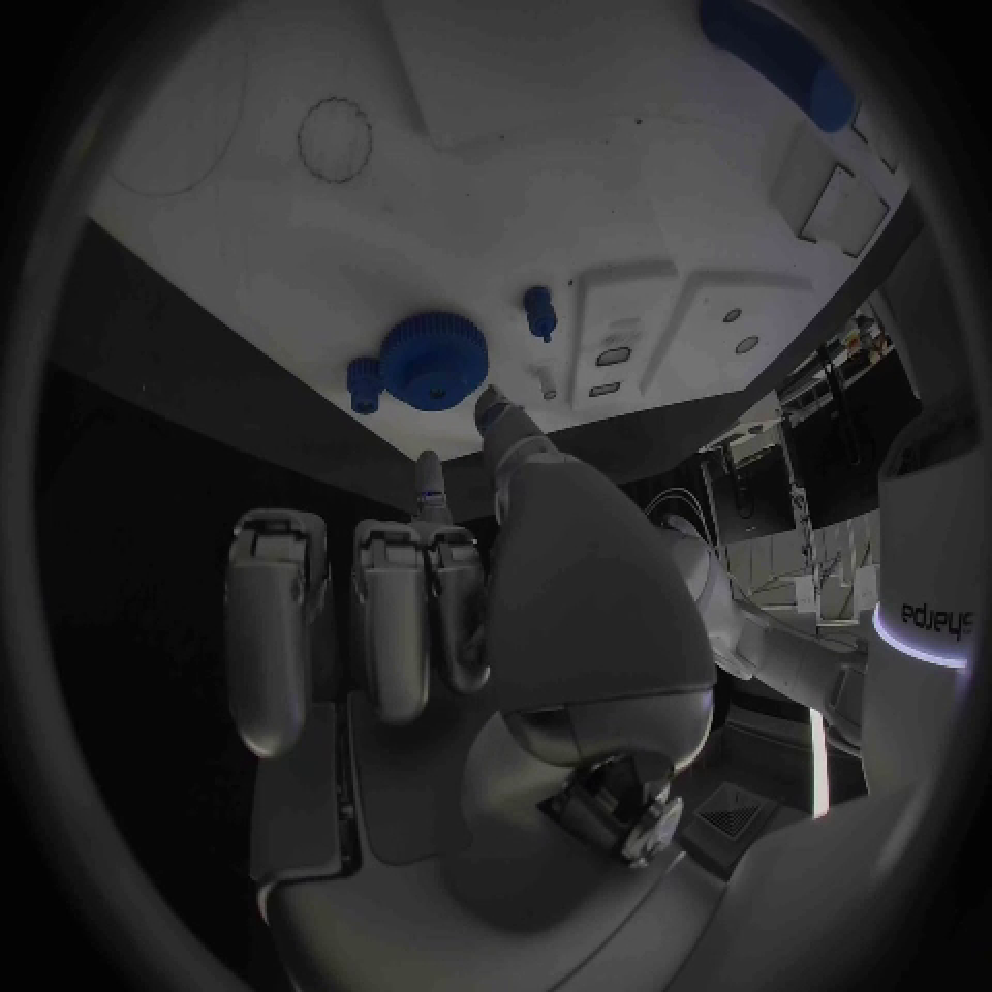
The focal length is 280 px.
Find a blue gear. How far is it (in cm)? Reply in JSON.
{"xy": [435, 362], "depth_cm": 13.1}
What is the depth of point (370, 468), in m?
0.283
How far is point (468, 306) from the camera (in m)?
0.122
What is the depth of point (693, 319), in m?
0.129
